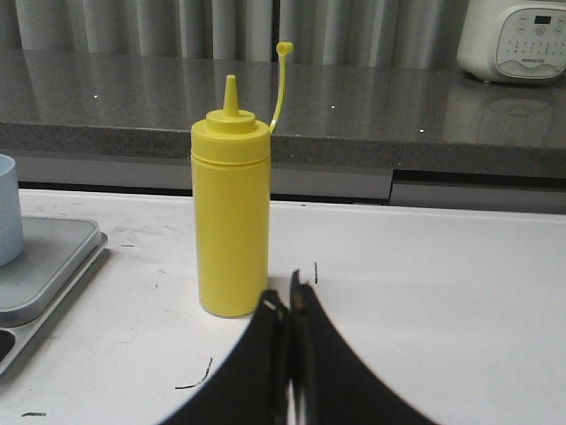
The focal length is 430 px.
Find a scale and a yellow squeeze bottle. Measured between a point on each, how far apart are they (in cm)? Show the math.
Scale: at (62, 247), depth: about 41.1 cm
Yellow squeeze bottle: at (231, 152), depth: about 31.6 cm
Offset across the image: about 18.6 cm
Depth offset = 41.1 - 31.6 = 9.5 cm
Distance = sqrt(offset across the image^2 + depth offset^2) = sqrt(18.6^2 + 9.5^2) = 20.9 cm
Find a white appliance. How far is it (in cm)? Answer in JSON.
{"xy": [514, 39], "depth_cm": 83.7}
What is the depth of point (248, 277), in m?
0.371
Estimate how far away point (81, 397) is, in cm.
30.7
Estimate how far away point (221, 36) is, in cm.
111.6
